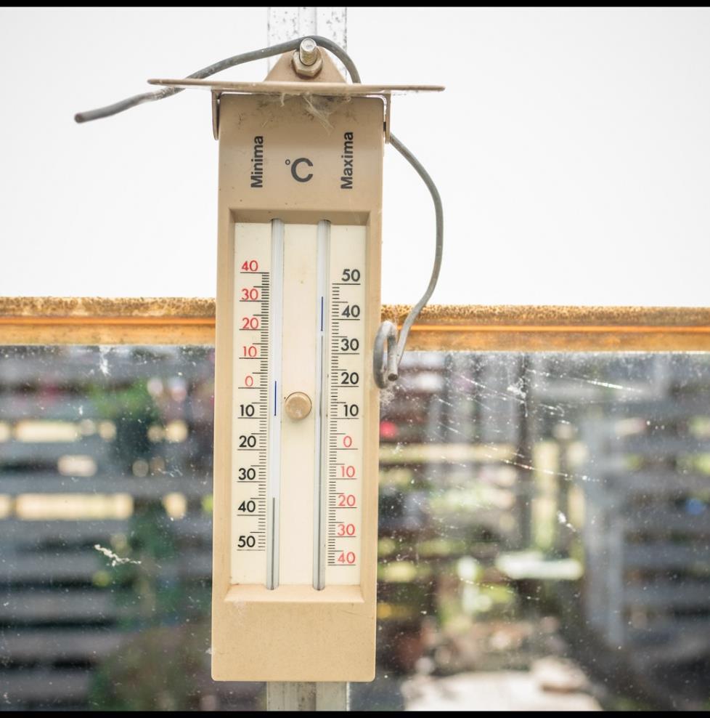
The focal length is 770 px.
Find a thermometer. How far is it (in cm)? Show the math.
Location: (298, 360)
Endpoints: (298, 42), (298, 679)
Span in pixels = 679 - 42 = 637 px
True span ≈ 23.0 cm
Depth = focal length × true span / span in pixels = 770 × 23.0 / 637 = 27.8 cm
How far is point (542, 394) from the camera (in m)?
0.339
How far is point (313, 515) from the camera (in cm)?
28.0
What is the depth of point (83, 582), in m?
0.331
